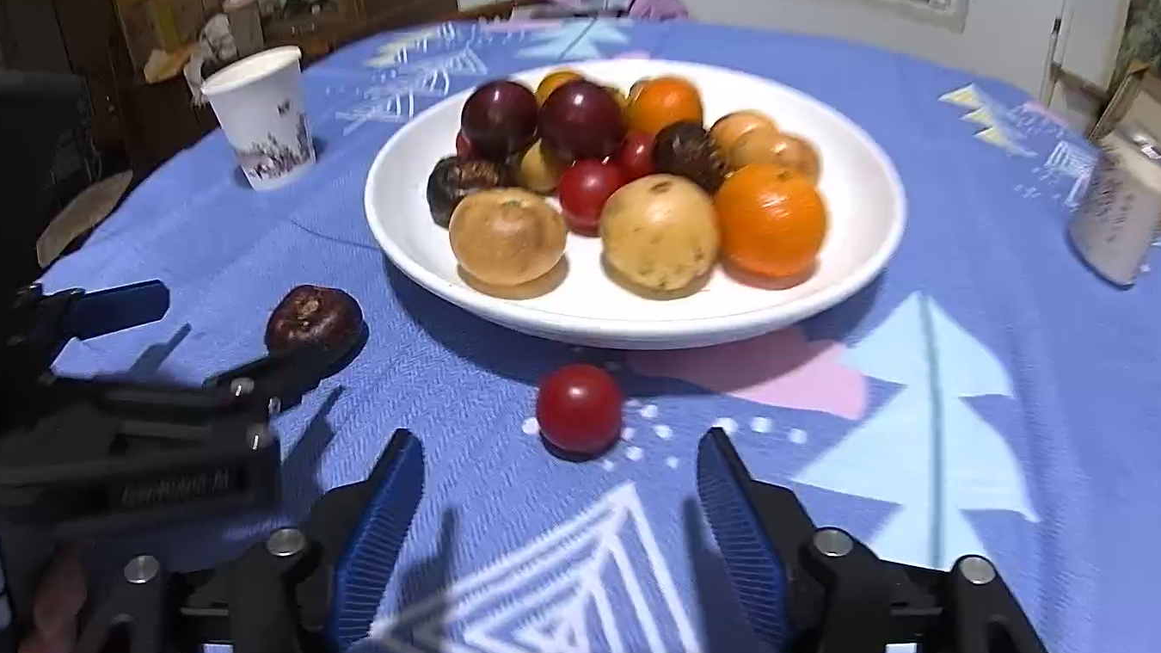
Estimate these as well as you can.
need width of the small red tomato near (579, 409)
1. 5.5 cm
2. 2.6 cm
2.
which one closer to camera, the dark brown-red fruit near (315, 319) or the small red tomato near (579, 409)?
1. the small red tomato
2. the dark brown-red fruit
1.
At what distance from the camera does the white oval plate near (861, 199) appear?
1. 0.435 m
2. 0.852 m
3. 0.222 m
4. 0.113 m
3.
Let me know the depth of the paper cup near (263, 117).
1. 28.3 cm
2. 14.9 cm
1.
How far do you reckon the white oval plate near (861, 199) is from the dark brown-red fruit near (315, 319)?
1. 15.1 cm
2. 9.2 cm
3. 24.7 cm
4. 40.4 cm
3.
